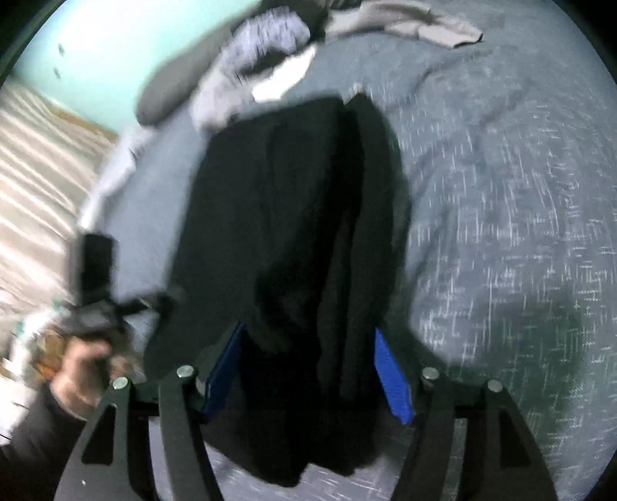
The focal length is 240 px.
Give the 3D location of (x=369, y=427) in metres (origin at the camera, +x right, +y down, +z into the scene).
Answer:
(0.034, 0.092, 0.107)

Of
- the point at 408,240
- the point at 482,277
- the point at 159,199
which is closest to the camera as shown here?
the point at 482,277

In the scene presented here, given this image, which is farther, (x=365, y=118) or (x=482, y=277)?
(x=365, y=118)

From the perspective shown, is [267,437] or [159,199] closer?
[267,437]

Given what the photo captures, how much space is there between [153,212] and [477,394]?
48.0 centimetres

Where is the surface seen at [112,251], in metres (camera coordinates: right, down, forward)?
(-0.252, -0.016, 0.228)

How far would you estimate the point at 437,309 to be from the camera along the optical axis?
0.362 feet

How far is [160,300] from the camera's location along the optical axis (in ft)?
0.553

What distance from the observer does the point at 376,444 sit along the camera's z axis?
0.102m

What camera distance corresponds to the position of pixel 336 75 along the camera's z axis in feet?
0.684

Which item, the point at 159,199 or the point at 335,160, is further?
the point at 159,199

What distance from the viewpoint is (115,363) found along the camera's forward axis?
175mm

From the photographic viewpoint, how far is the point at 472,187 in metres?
0.111

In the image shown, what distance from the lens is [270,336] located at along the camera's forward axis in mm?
120

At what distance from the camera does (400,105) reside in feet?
0.500

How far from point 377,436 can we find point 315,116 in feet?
0.681

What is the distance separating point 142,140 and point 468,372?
1.293m

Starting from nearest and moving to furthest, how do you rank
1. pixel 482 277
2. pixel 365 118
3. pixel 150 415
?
pixel 150 415 → pixel 482 277 → pixel 365 118

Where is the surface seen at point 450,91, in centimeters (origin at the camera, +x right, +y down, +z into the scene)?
(11.6, -14.1, 12.8)

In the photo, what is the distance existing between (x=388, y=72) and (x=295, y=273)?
0.219 metres

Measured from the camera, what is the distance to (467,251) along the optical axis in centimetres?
10.7

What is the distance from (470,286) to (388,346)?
56 millimetres

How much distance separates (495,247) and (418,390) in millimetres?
87
